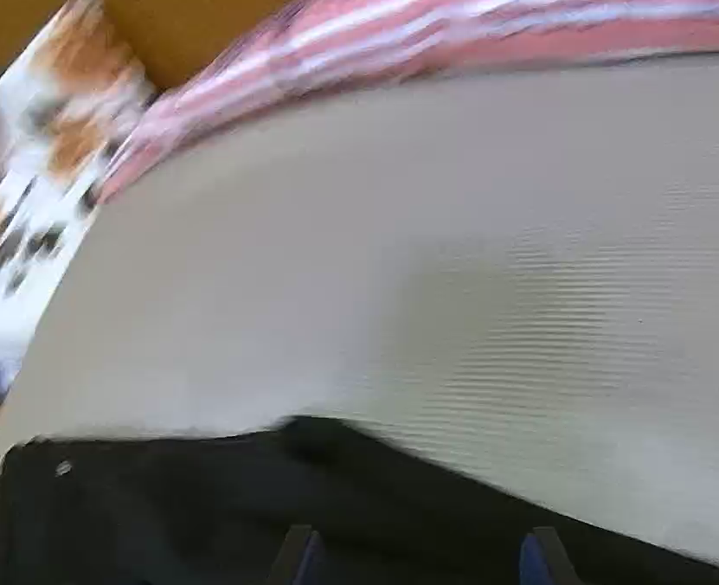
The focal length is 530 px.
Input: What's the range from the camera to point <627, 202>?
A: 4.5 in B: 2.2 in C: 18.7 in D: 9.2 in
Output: D
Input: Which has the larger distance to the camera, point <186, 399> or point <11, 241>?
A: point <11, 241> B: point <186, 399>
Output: A
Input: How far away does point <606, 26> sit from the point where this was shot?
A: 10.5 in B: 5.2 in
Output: A
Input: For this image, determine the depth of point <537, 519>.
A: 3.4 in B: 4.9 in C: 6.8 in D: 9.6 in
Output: C
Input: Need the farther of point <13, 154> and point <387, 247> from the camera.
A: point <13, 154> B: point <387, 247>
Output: A
